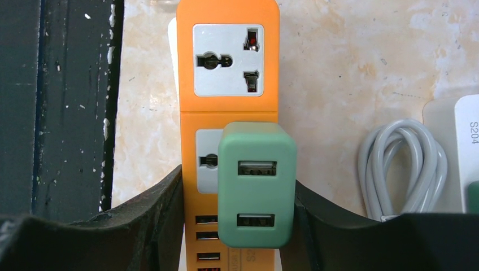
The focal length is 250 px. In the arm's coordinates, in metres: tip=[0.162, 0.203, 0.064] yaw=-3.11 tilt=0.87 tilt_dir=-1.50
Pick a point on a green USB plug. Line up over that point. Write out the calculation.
Green USB plug: pixel (256, 183)
Where the gripper would land: (233, 170)
Offset right in the picture: about 0.012 m
Offset up in the picture: about 0.004 m
Picture right, in the arm's axes = (cos(yaw), sin(yaw)) = (cos(-3.11), sin(-3.11)) = (-1.000, -0.032)
Picture up, in the arm's axes = (-sin(yaw), cos(yaw)) = (0.032, -1.000)
Move = offset right * picture right + offset up * picture up = 0.012 * (-1.000, -0.032) + 0.004 * (0.032, -1.000) = (-0.012, -0.004) m
Target = tip + move = (0.162, 0.203) + (-0.012, -0.004) = (0.150, 0.199) m
Distance to move = sqrt((-0.012)^2 + (-0.004)^2) = 0.013 m
Lined up to begin with (within 0.02 m)? 0.013 < 0.02, so yes
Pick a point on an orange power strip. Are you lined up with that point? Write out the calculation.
Orange power strip: pixel (229, 62)
Where the gripper would land: (233, 170)
Offset right in the picture: about 0.000 m
Offset up in the picture: about 0.056 m
Picture right, in the arm's axes = (cos(yaw), sin(yaw)) = (cos(-3.11), sin(-3.11)) = (-1.000, -0.032)
Picture up, in the arm's axes = (-sin(yaw), cos(yaw)) = (0.032, -1.000)
Move = offset right * picture right + offset up * picture up = 0.000 * (-1.000, -0.032) + 0.056 * (0.032, -1.000) = (0.002, -0.056) m
Target = tip + move = (0.162, 0.203) + (0.002, -0.056) = (0.164, 0.147) m
Distance to move = sqrt(0.002^2 + (-0.056)^2) = 0.056 m
Lined up (within 0.02 m)? 0.056 >= 0.02, so no
